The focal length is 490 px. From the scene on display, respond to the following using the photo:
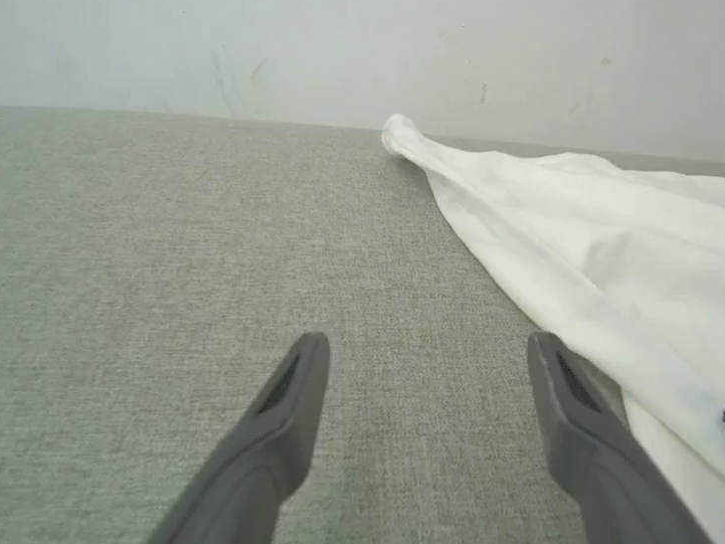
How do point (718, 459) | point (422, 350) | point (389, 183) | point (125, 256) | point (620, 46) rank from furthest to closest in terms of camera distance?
point (620, 46) > point (389, 183) > point (125, 256) > point (422, 350) > point (718, 459)

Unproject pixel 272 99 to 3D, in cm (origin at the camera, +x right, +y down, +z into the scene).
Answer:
(-9.0, -17.5, 52.3)

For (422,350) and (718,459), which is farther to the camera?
(422,350)

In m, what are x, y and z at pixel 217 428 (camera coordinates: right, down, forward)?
(-0.040, 0.044, 0.146)

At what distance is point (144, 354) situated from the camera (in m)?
0.168

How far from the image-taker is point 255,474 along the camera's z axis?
0.073 m

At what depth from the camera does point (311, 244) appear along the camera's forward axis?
0.218 metres

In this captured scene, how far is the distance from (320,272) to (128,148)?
172mm

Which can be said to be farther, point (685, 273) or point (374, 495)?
point (685, 273)

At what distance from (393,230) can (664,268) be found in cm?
11.9

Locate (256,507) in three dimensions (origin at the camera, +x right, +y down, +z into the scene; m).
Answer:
(-0.015, 0.034, 0.073)

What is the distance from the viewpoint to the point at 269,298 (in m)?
0.188

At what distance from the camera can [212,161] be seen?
29.1cm

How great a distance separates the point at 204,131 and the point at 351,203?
14.0 centimetres

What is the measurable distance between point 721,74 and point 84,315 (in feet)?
2.035

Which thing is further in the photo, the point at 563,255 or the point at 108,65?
the point at 108,65

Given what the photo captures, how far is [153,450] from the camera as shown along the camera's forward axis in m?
0.142

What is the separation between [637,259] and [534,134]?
0.388 meters

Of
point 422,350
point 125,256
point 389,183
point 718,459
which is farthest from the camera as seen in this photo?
point 389,183

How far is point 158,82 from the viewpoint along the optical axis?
1.690ft

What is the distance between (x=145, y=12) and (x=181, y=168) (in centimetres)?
28.1

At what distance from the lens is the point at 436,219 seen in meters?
0.238

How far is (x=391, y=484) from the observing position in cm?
13.2
